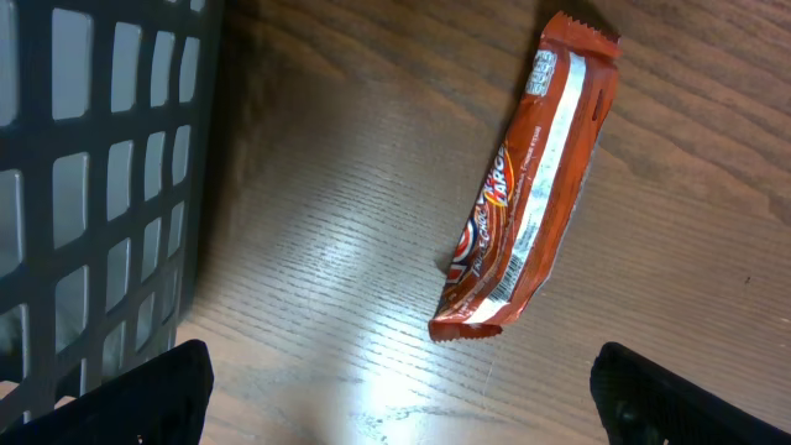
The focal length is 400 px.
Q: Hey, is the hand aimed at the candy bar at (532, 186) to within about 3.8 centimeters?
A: No
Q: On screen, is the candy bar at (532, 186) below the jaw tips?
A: No.
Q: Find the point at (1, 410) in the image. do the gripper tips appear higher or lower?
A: In the image, the gripper tips appear higher than the point at (1, 410).
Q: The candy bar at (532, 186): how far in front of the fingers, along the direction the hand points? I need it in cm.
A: Around 11.0 centimeters to go.
